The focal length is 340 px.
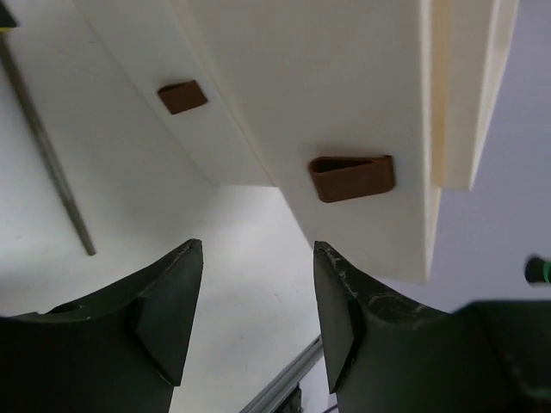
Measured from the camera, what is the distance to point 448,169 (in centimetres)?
25.0

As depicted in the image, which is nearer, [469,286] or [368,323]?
[368,323]

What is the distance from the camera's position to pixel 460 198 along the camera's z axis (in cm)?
66.7

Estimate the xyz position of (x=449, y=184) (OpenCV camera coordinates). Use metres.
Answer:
(0.142, -0.020, 0.264)

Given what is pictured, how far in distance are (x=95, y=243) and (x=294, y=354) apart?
47.2 cm

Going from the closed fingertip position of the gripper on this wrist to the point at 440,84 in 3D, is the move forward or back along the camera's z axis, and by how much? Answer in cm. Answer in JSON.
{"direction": "forward", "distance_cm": 4.6}

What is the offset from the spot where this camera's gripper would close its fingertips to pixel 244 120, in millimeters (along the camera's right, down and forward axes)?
(-6, -58, 7)

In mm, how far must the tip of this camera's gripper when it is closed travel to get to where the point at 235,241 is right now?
280

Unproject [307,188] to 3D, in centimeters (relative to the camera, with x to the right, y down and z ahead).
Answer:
(2.1, -1.1, 18.2)

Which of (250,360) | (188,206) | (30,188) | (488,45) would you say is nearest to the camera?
(488,45)

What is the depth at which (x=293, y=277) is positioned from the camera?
0.59 metres

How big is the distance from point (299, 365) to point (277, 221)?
0.30 metres

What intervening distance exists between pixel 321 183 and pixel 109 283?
201 mm

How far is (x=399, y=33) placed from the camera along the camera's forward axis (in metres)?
0.10

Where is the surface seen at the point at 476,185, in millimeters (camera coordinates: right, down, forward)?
(405, -48, 654)

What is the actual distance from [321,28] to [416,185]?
0.262ft

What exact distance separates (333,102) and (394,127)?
0.99 inches

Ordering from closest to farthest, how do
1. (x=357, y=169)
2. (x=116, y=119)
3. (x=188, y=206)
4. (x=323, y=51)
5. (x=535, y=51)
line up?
(x=323, y=51) → (x=357, y=169) → (x=116, y=119) → (x=188, y=206) → (x=535, y=51)

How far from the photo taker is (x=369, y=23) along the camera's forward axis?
10.2 cm

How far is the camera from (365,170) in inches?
5.75

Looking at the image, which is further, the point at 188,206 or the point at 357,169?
the point at 188,206

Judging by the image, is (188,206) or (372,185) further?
(188,206)

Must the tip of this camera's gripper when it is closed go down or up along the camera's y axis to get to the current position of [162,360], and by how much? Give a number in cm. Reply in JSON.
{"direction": "down", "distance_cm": 2.5}

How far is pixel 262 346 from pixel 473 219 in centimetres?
47.6

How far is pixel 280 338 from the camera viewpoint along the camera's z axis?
563mm

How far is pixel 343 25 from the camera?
105mm

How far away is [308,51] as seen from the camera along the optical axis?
0.381 ft
